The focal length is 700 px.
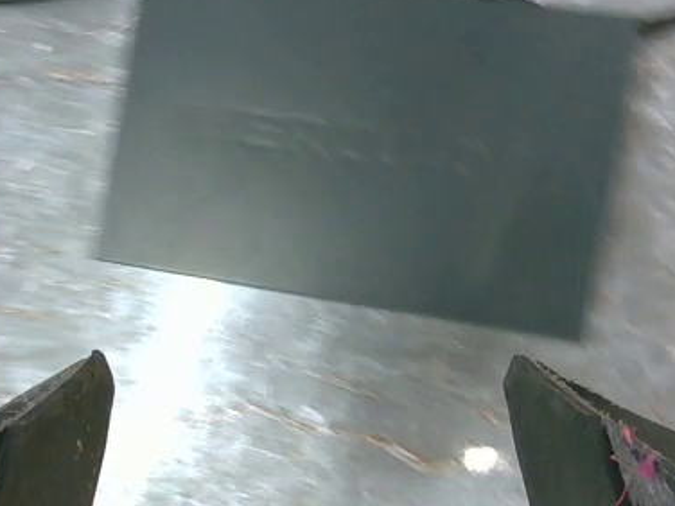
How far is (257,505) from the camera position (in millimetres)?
244

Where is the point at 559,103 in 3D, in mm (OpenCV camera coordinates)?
(66, -45, 213)

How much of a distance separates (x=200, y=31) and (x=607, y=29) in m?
0.126

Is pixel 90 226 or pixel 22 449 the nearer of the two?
pixel 22 449

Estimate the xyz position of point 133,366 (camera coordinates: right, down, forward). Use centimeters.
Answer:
(-7.4, 4.2, 25.2)

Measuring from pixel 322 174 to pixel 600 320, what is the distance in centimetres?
10.3

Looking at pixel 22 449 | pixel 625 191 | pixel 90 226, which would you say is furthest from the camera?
pixel 90 226

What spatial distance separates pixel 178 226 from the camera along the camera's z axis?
0.227 m

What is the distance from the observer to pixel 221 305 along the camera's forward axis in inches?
9.80

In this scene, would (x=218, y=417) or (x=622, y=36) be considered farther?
(x=218, y=417)

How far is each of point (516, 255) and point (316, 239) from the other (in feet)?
0.200

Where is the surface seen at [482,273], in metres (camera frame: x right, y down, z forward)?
(0.044, 0.006, 0.214)

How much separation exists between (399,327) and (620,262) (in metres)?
0.075

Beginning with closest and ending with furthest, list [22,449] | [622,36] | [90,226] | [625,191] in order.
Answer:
[22,449], [622,36], [625,191], [90,226]

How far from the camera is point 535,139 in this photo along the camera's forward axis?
213mm

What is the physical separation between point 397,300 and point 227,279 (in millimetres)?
55

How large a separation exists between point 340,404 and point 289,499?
0.125 ft

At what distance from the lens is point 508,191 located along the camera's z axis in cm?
21.4

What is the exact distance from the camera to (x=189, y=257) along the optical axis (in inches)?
8.92

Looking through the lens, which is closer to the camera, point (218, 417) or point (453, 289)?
point (453, 289)

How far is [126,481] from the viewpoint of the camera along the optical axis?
0.821 ft

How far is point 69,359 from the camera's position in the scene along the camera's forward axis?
0.838 feet

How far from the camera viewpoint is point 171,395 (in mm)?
250
